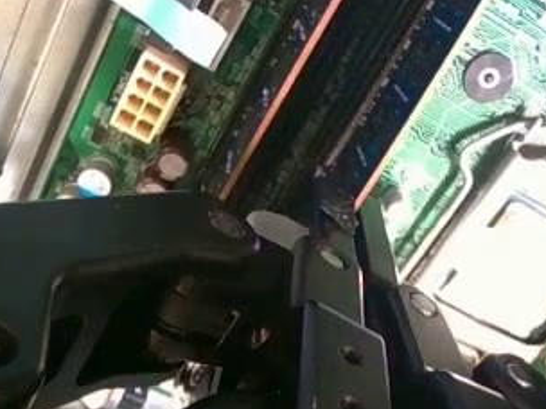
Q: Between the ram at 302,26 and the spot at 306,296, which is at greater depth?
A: The ram at 302,26.
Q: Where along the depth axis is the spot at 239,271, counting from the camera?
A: The camera is 11.1 cm from the spot at 239,271.
